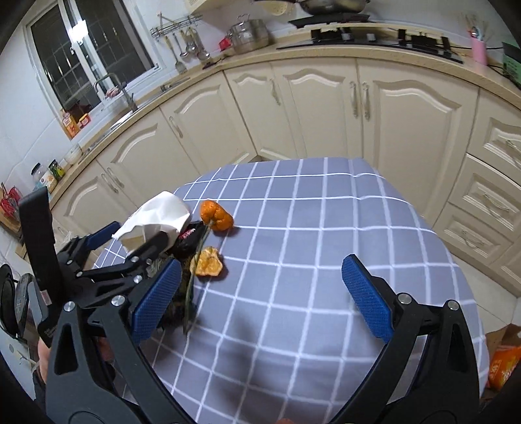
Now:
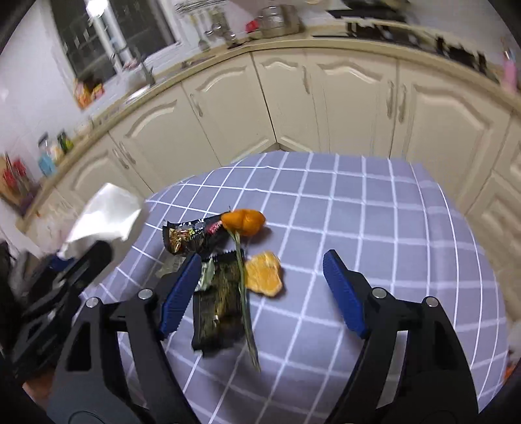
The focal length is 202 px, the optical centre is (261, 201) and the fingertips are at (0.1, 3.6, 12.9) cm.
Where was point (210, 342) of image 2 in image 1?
[165, 319]
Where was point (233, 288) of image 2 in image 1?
[184, 275]
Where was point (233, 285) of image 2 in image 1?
[184, 273]
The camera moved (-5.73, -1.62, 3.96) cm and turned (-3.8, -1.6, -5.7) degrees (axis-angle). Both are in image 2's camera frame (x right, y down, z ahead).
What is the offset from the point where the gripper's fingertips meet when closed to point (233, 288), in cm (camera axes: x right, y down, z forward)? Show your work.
Match in image 1: (184, 275)
Lens distortion: too large to triangulate
Estimated depth: about 15.3 cm
Right of the camera: about -2.3 cm
Down from the camera: about 7.1 cm
From the fingertips = (right, down, depth) - fingertips = (-2.3, 7.1, 15.3) - (0.1, 3.6, 12.9) = (-2.4, 3.5, 2.4) cm
Would closing now pinch that exact spot? no
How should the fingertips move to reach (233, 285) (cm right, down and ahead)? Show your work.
Match in image 1: (184, 273)
Lens distortion: too large to triangulate
Estimated depth: about 15.5 cm
Right of the camera: about -2.3 cm
Down from the camera: about 6.9 cm
From the fingertips = (right, down, depth) - fingertips = (-2.3, 6.9, 15.5) - (0.1, 3.6, 12.9) = (-2.4, 3.3, 2.6) cm
Would closing now pinch that exact spot? no
